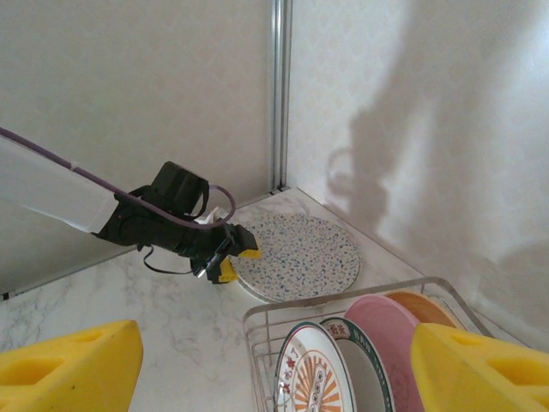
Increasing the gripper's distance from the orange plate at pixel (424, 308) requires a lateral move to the left.
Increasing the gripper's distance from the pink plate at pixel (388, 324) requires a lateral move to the left.
